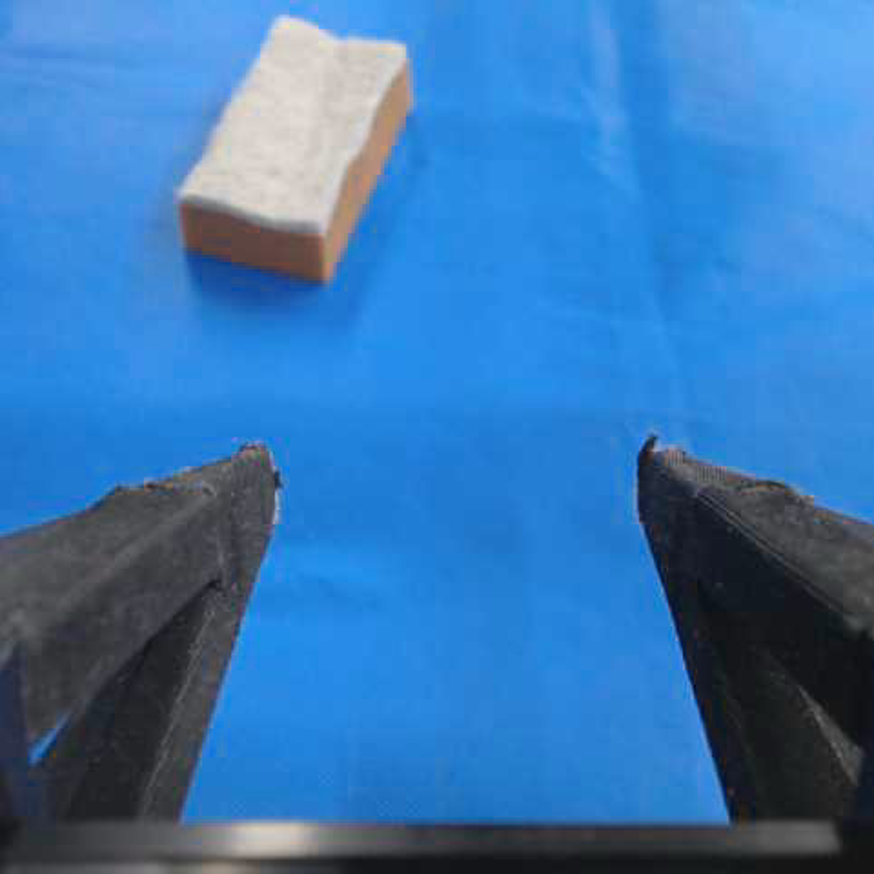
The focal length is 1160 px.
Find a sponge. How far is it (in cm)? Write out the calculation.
Pixel: (275, 192)
Endpoints: (224, 113), (374, 184)
Size in the image = √((374 - 224)² + (184 - 113)²) = 166 px
True size ≈ 6.1 cm
Depth = focal length × true size / size in the image = 1160 × 6.1 / 166 = 42.6 cm
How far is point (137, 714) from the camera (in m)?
0.131
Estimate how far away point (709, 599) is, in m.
0.139
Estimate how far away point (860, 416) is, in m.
0.399
